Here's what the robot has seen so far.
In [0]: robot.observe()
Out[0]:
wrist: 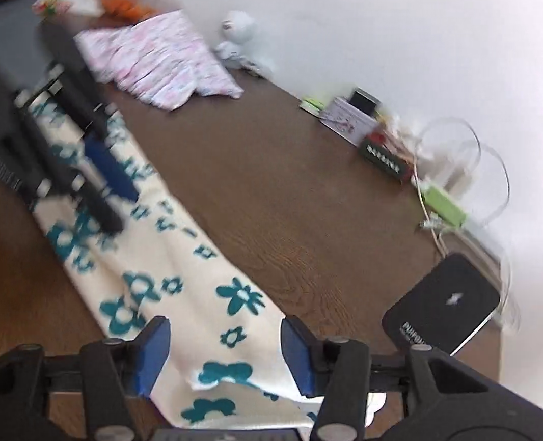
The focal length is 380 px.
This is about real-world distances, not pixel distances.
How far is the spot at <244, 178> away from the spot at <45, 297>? 25.3 cm
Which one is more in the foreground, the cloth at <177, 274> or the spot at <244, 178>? the cloth at <177, 274>
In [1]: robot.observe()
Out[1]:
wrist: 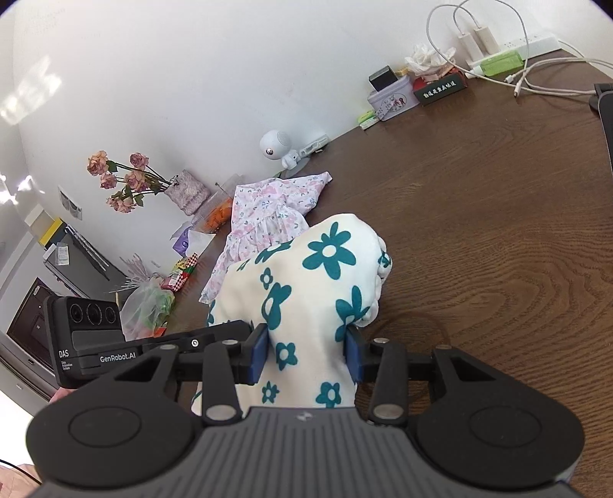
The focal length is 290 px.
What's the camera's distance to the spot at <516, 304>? 15.6 cm
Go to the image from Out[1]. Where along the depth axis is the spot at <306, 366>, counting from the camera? 11.9 cm
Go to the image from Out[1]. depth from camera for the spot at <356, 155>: 52.8 cm
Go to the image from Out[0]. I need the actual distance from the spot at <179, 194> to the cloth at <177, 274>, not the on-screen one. 12.8 cm
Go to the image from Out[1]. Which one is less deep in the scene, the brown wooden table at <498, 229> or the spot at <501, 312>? the spot at <501, 312>
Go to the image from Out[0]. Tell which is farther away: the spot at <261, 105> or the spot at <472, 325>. the spot at <261, 105>
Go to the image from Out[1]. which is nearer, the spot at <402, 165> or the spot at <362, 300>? the spot at <362, 300>
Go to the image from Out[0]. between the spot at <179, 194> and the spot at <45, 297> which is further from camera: the spot at <179, 194>
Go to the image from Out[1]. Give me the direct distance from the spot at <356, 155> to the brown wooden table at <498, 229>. 37.7 cm
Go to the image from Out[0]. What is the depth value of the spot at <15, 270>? 19.3 cm
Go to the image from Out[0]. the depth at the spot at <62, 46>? 20.7 cm
